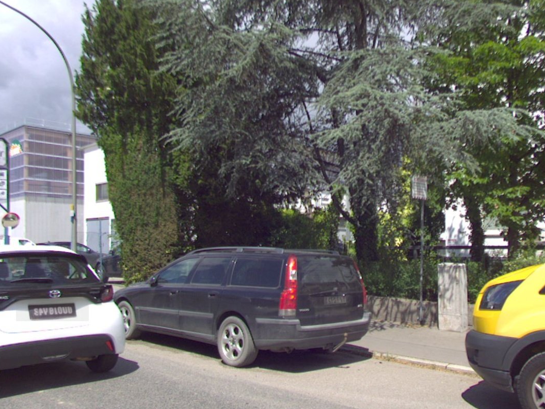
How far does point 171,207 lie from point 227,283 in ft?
24.8

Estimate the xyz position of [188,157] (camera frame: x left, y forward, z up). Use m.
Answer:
(2.04, 12.87, 1.12)

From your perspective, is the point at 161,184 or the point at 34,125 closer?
the point at 161,184

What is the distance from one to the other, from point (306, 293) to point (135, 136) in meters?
9.93

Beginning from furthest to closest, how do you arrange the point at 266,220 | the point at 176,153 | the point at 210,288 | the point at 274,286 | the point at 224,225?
the point at 266,220, the point at 224,225, the point at 176,153, the point at 210,288, the point at 274,286

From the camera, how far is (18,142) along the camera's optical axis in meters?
52.1

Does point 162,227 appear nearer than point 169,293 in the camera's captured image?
No

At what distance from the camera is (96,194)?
144 feet

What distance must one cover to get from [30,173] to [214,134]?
4721 centimetres

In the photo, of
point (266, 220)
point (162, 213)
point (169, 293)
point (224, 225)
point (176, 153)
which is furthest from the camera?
point (266, 220)

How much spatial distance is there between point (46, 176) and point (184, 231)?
43213mm

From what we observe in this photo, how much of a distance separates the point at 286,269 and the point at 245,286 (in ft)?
2.00

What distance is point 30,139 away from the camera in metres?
51.9

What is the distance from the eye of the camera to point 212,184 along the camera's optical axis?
13.0 meters

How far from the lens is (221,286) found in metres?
6.69

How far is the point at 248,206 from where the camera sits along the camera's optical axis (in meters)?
15.3

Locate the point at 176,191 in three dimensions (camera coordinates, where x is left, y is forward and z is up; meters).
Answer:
(2.48, 13.63, 0.31)

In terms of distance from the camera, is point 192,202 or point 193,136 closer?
point 193,136

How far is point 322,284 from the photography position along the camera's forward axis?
20.4ft

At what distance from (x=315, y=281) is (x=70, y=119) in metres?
15.2

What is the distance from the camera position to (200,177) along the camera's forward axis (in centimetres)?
1293

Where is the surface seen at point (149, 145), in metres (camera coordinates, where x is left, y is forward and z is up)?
(3.24, 14.08, 1.50)

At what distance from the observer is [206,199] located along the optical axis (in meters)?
13.6
